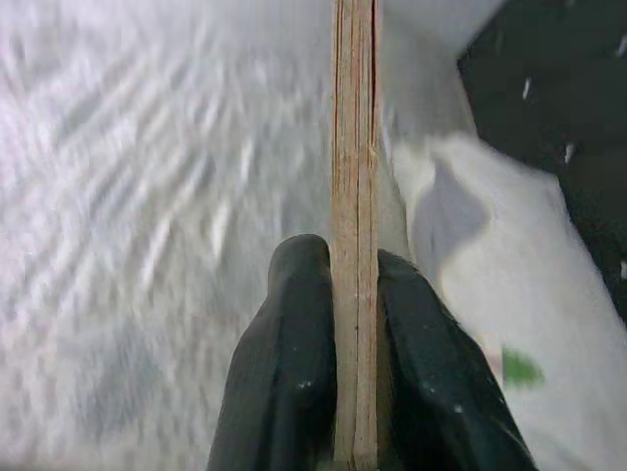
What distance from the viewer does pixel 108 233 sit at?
43.3 cm

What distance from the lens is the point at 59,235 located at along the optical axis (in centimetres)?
40.8

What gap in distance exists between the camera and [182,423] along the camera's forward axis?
0.369 meters

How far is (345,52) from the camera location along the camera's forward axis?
0.290 feet

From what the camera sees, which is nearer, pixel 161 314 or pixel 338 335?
pixel 338 335

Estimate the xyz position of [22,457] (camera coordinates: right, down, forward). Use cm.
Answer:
(-21.7, 16.6, 30.7)

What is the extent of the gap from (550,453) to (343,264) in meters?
0.467

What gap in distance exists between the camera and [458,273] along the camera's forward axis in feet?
1.723

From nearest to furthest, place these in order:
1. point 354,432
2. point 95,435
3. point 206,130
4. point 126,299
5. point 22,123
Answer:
1. point 354,432
2. point 95,435
3. point 126,299
4. point 22,123
5. point 206,130

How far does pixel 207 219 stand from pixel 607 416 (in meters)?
0.504

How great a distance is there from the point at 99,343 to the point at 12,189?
0.607 feet

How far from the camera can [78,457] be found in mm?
321

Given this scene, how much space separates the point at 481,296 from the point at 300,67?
0.585 metres

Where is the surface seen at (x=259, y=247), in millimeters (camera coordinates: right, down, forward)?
(-69, 16, 524)

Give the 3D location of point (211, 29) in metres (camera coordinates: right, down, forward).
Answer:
(-0.187, -0.378, 0.745)

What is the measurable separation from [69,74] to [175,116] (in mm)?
136

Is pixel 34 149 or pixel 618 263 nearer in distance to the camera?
pixel 34 149

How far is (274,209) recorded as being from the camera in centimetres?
57.5

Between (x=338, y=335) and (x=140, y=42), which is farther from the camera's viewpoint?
(x=140, y=42)

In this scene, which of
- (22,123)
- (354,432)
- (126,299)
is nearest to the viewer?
(354,432)

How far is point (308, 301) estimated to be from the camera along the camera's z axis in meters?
0.067

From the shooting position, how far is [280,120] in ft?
2.297

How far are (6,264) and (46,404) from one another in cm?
13.3
